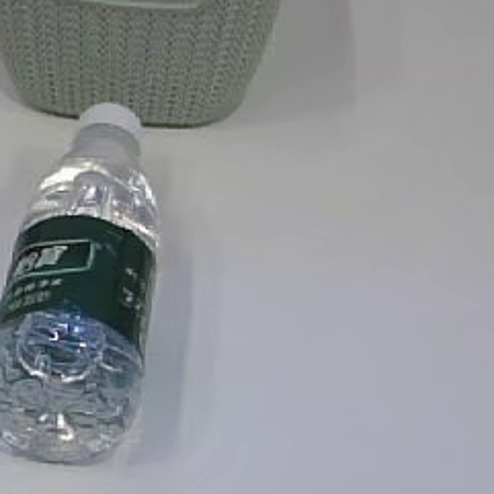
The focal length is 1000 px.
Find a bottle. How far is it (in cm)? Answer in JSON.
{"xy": [62, 365], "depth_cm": 35.4}
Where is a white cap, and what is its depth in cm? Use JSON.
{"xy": [107, 113], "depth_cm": 46.1}
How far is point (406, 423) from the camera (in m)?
0.413
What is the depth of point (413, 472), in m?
0.397
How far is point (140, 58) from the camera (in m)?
0.484
